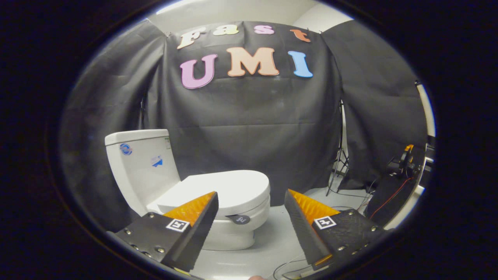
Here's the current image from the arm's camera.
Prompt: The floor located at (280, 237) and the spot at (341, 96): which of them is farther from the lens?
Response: spot at (341, 96)

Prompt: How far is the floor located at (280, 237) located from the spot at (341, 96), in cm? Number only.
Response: 126.4

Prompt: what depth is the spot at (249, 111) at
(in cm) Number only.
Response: 80.9

